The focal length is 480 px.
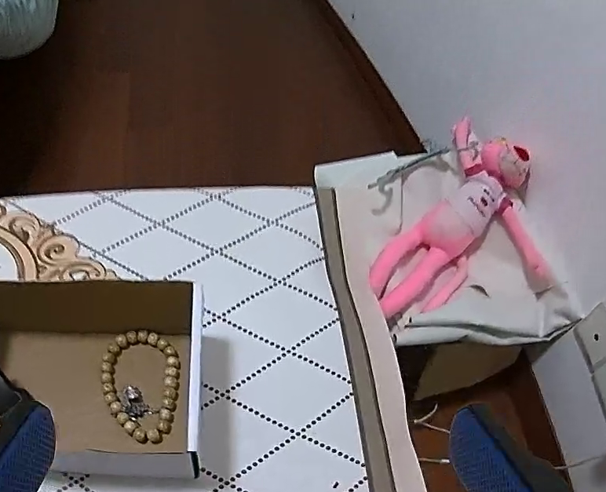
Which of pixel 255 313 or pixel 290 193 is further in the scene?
pixel 290 193

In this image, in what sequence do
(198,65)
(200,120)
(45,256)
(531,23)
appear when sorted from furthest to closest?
(198,65), (200,120), (531,23), (45,256)

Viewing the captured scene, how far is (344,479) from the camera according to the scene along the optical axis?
31.8 cm

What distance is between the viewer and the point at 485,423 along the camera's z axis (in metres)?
0.10

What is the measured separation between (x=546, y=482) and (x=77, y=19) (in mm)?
2021

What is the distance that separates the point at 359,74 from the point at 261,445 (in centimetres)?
143.1

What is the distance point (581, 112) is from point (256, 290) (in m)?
0.59

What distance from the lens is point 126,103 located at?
1278mm

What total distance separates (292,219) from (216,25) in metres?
1.46

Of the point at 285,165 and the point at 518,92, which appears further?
the point at 285,165

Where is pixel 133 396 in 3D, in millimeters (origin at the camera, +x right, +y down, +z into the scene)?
(-121, 109, 324)

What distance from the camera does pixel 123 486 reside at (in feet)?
0.94

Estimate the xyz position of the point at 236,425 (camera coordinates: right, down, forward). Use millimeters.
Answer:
(-46, 130, 333)

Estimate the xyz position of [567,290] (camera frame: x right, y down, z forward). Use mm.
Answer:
(442, 69, 722)

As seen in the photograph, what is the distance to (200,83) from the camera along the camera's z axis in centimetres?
138.2

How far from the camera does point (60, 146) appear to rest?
1.13 metres

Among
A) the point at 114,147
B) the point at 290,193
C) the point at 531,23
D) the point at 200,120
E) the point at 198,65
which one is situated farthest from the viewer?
the point at 198,65

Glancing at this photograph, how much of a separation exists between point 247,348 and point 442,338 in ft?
1.24

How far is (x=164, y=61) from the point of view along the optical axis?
1441 mm

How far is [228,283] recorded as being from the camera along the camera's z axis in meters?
0.41

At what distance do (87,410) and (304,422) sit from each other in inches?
6.35

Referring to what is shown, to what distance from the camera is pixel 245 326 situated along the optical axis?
0.39 meters

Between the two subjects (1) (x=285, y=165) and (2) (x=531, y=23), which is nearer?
(2) (x=531, y=23)
